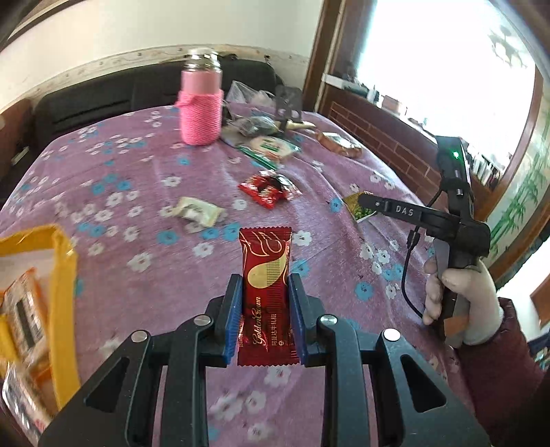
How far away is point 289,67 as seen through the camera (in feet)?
4.643

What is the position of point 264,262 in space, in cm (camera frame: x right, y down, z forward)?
(0.0, 2.1, 12.1)

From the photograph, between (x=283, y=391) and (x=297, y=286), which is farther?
(x=283, y=391)

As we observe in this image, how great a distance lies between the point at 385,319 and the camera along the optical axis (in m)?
0.188

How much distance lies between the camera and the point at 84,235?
192 millimetres

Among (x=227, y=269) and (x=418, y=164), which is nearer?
(x=227, y=269)

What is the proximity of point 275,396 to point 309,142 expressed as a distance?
0.457m

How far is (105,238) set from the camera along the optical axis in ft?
0.647

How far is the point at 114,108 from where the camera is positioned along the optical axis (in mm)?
926

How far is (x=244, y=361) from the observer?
0.315 feet

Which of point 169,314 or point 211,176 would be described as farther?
point 211,176

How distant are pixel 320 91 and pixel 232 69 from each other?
0.637 meters

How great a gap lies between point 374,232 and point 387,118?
0.901m

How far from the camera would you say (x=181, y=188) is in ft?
0.892

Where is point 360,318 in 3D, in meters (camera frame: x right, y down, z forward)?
(0.098, 0.095, 0.187)

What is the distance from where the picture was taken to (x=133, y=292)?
6.57 inches

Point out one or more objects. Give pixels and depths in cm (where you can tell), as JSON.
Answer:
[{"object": "yellow bag", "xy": [64, 303]}, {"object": "purple flowered tablecloth", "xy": [138, 193], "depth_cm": 25.0}, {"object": "red Golden Crown snack bar", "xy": [266, 296], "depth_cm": 11.2}]

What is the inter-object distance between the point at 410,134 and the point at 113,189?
1089mm
